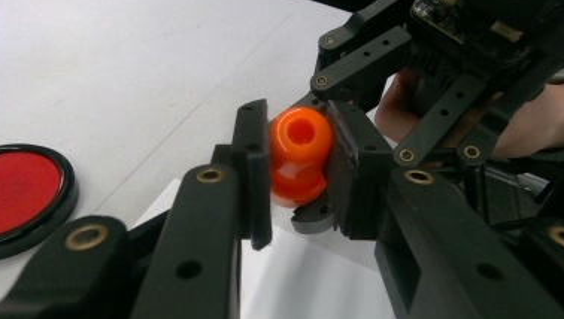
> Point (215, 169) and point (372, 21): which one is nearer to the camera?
point (215, 169)
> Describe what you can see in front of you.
My gripper's jaws are around a shiny, rounded orange object, above a pale surface with a sheet of white paper on it. A round red pad with a black rim is on the left. On the right there is another dark mechanical arm or gripper, with a person's hand beside it.
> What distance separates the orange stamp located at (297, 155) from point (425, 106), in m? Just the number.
0.106
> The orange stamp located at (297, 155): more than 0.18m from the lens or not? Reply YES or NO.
NO
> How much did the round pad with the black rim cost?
I can't tell from the photo how much it cost.
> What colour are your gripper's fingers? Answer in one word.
Black
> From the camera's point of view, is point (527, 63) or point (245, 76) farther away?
point (245, 76)
